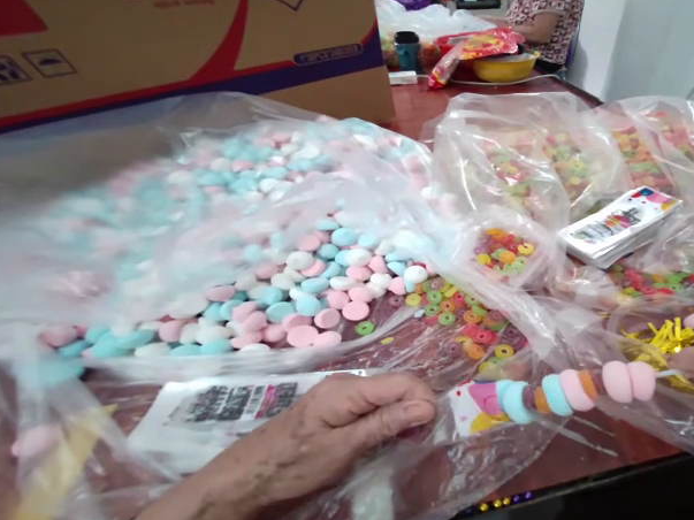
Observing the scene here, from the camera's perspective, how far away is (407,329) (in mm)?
373

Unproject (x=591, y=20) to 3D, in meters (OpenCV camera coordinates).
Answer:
(1.334, -1.839, 1.603)

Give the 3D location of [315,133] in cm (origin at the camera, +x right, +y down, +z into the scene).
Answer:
(-4.2, -24.1, 54.8)

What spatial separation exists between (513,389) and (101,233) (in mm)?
471

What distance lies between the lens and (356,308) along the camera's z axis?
1.306 ft

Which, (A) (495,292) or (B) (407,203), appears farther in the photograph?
(B) (407,203)

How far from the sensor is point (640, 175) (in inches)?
15.28

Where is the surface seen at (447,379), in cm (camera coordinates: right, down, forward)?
(8.7, 13.7, 31.5)

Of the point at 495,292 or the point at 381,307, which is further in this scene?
the point at 381,307

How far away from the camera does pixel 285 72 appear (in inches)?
24.53

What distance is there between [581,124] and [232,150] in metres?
0.474

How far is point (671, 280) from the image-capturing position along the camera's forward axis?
11.75 inches

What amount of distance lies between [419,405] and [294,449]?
0.069 meters

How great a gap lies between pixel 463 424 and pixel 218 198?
0.432 meters

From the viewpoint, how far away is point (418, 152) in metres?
0.513

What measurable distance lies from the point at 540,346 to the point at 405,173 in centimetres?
32.3

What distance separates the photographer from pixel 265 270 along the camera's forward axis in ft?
1.391

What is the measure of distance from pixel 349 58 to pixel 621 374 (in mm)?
772

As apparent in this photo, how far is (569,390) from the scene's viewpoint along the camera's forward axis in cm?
18.1

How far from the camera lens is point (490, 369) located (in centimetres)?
29.6
